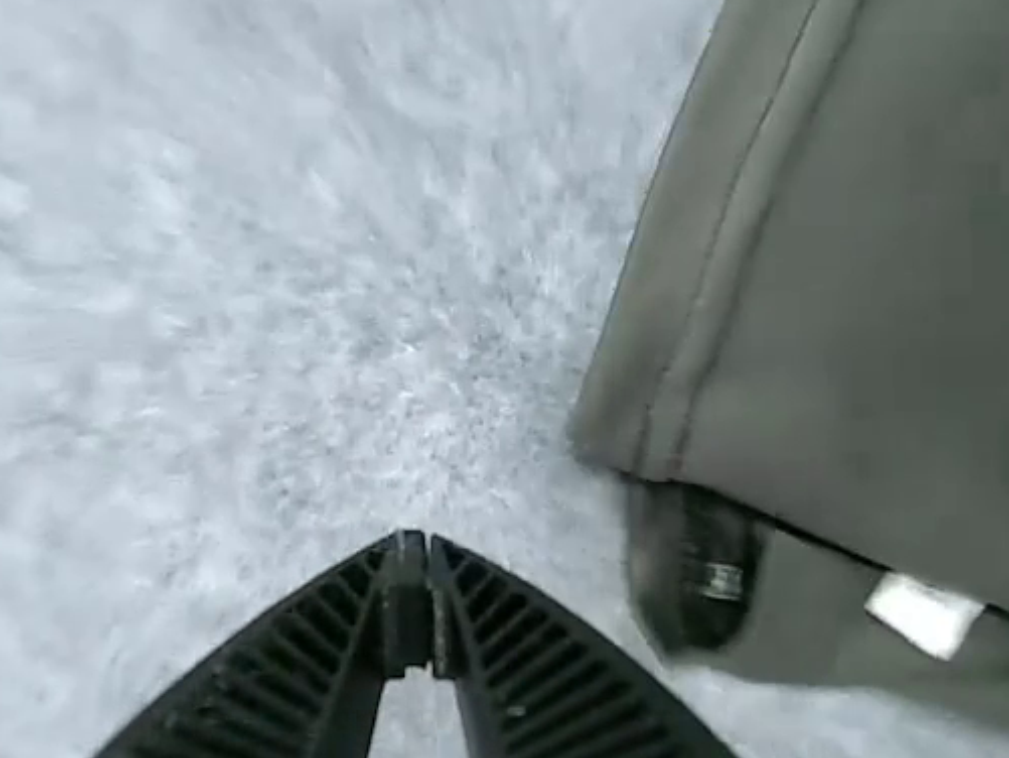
Q1. would the white label be more than 1 inch across
Yes or no?
A1. no

Q2. What's your best estimate of how long the white label is? Give it in inches.
A2. 0.8 inches

Q3. What's the distance to the white label from the camera position? Give it in inches.
A3. 6.8 inches

